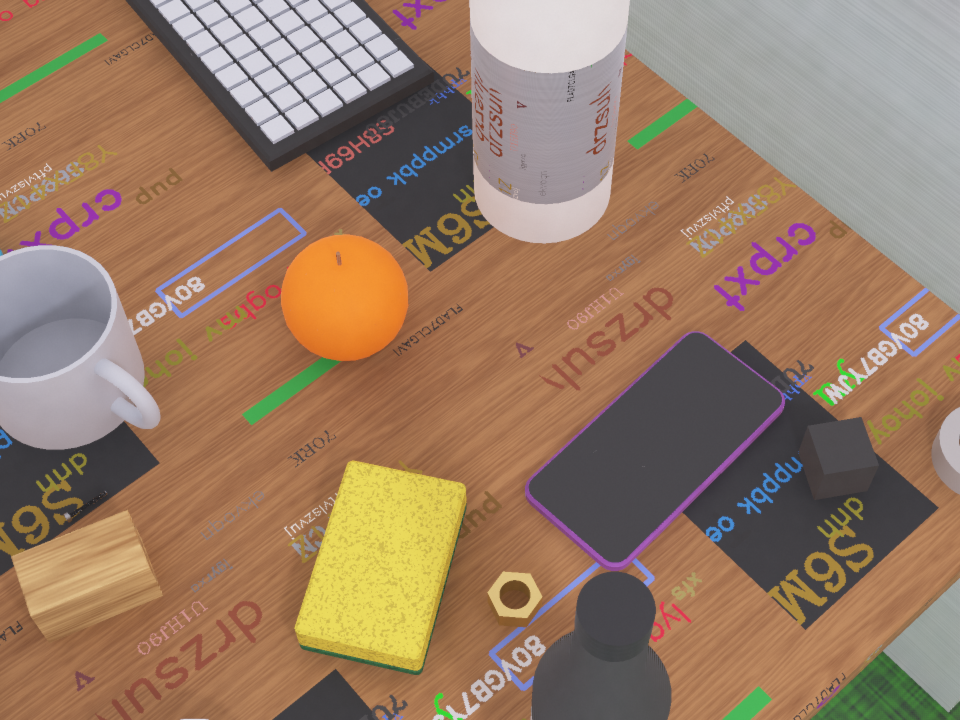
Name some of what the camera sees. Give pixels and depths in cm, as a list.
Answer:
- sponge (382, 568): 79.4 cm
- cube (838, 458): 82.0 cm

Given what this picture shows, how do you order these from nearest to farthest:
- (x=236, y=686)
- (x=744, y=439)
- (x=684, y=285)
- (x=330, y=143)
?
(x=236, y=686) < (x=744, y=439) < (x=684, y=285) < (x=330, y=143)

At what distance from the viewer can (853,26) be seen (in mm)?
1055

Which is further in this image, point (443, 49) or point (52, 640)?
point (443, 49)

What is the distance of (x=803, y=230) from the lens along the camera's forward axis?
37.08 inches

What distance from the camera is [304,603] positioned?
78.5cm

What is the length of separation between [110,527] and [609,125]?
36.4cm

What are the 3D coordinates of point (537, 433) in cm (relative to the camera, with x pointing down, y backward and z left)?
(4.3, -86.7, -3.3)

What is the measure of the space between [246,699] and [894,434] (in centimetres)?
39.6

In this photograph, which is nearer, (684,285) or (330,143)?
(684,285)

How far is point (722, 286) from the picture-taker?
92.0 cm

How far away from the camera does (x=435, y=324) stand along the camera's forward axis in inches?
35.73

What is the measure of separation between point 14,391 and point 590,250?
35.7 cm

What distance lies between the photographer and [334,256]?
85.1 centimetres

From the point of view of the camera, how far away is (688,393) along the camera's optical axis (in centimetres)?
87.0

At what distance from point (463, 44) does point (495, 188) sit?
16.5 centimetres

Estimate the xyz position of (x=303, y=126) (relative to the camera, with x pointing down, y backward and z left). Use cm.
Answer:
(-15.2, -97.2, 11.5)

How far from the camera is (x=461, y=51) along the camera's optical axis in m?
1.026
